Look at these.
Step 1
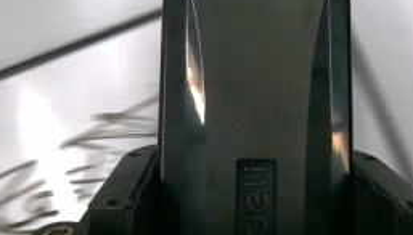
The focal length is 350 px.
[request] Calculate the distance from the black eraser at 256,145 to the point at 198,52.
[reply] 2.5 cm
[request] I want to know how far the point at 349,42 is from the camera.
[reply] 8.2 cm
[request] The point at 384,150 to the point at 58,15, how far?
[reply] 12.5 cm
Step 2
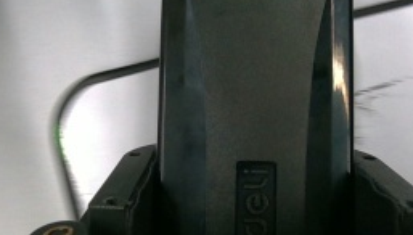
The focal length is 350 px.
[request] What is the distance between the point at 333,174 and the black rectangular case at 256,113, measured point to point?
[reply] 2.2 cm
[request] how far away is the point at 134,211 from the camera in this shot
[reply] 6.3 cm
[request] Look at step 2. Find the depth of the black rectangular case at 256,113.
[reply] 7.8 cm
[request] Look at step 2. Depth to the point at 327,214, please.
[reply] 7.5 cm
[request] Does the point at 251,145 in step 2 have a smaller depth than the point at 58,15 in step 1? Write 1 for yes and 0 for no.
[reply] 1
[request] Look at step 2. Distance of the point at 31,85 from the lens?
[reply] 11.8 cm
